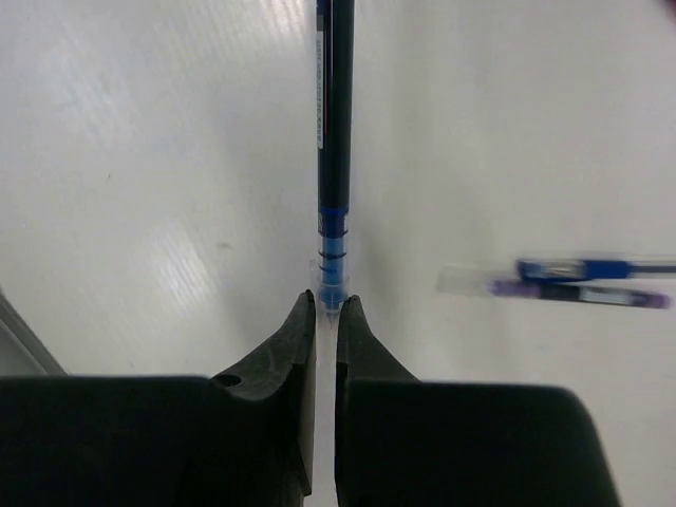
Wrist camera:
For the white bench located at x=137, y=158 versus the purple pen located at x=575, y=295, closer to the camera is the white bench.
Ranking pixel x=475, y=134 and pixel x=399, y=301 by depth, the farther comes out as pixel x=399, y=301.
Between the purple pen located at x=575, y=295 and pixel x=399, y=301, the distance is 10.1 centimeters.
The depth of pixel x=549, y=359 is 26.0 centimeters.
